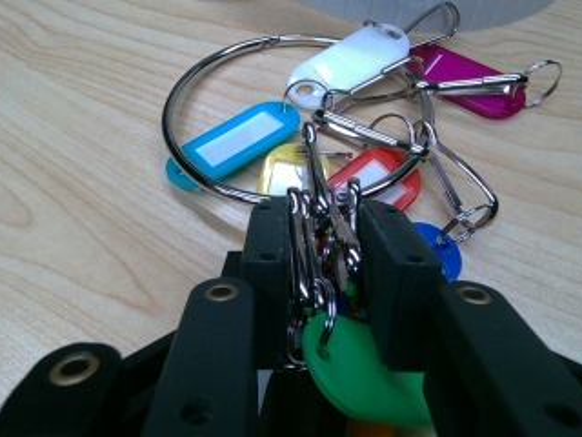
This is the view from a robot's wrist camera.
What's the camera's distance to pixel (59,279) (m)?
approximately 0.111 m
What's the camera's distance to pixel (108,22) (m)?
approximately 0.163 m
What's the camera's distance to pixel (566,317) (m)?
approximately 0.107 m
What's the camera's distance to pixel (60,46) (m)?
approximately 0.156 m
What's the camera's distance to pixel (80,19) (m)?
approximately 0.164 m
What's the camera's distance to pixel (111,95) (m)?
approximately 0.144 m
